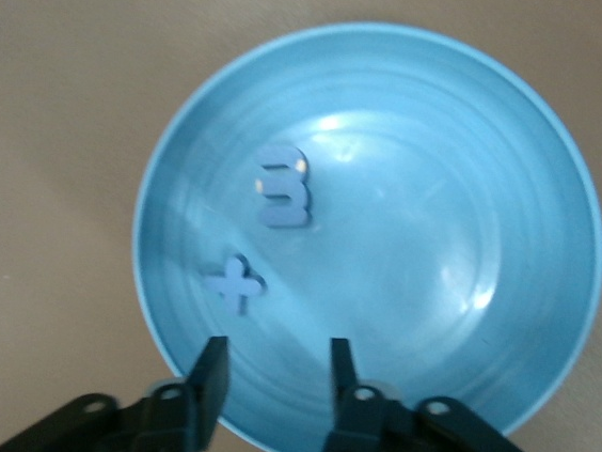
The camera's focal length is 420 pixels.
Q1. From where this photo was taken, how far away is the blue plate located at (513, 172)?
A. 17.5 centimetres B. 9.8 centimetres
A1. A. 17.5 centimetres

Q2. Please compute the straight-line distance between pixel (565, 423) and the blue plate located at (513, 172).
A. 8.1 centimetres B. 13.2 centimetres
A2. B. 13.2 centimetres

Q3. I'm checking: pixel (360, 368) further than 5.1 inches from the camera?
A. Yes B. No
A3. A. Yes

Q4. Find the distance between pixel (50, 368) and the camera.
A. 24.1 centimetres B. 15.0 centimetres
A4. A. 24.1 centimetres

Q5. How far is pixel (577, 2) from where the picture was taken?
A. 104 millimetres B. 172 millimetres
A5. B. 172 millimetres

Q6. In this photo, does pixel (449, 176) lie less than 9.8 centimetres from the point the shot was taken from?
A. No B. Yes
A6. A. No

